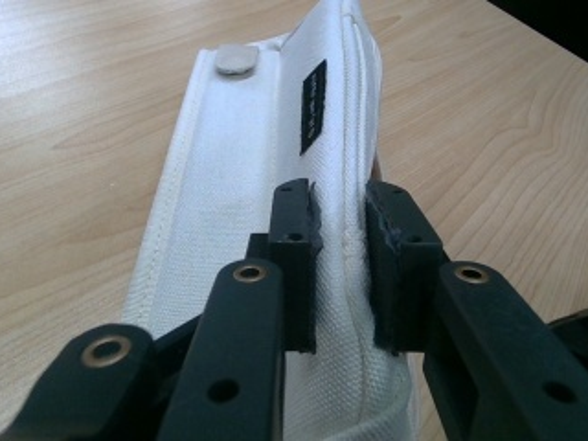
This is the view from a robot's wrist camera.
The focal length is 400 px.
closest to cam between the point at [109, 373] and the point at [0, 54]?
A) the point at [0, 54]
B) the point at [109, 373]
B)
closest to cam between the point at [401, 142] and the point at [326, 390]?
A) the point at [326, 390]
B) the point at [401, 142]
A)
closest to cam between the point at [309, 333] and the point at [344, 201]?
A) the point at [309, 333]
B) the point at [344, 201]
A)
